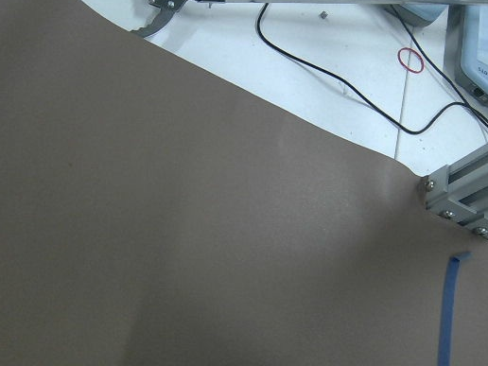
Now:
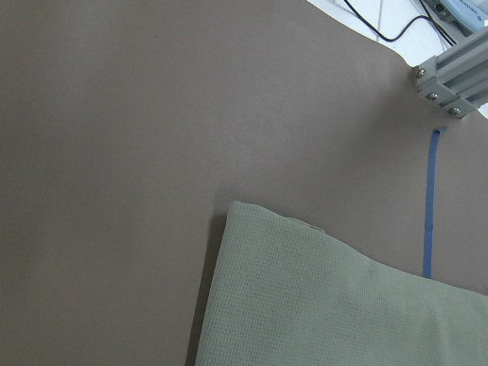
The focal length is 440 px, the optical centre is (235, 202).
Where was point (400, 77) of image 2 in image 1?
[404, 191]
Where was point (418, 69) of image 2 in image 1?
[427, 180]
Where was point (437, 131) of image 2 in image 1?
[455, 259]
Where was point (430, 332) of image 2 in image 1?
out of view
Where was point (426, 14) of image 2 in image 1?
[461, 100]
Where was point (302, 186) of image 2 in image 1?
[250, 348]
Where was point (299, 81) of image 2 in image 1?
[260, 207]
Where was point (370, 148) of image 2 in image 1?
[356, 287]
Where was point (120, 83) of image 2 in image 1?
[11, 227]
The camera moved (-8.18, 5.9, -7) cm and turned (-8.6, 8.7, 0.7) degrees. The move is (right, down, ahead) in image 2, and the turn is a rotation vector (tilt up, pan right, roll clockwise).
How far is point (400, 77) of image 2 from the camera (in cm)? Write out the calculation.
Match in image 1: (404, 191)
Lens distortion: small
Corrected for the turn = (404, 191) rotated by (8.6, -8.7, -0.7) degrees = (332, 124)
Disparity in x = 332 - 400 = -68 px
Pixels from centre = 332 - 235 = 97 px
Depth = (focal length × move right - pixels from centre × move ahead) / disparity = (440 × (-8.18) - 97 × (-7)) / (-68) = (-3599.2 - (-679)) / (-68) = -2920.2 / (-68) = 42.9 cm
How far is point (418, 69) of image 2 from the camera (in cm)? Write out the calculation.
Match in image 1: (427, 180)
Lens distortion: small
Corrected for the turn = (427, 180) rotated by (8.6, -8.7, -0.7) degrees = (354, 114)
Disparity in x = 354 - 418 = -64 px
Pixels from centre = 354 - 235 = 119 px
Depth = (focal length × move right - pixels from centre × move ahead) / disparity = (440 × (-8.18) - 119 × (-7)) / (-64) = (-3599.2 - (-833)) / (-64) = -2766.2 / (-64) = 43.2 cm
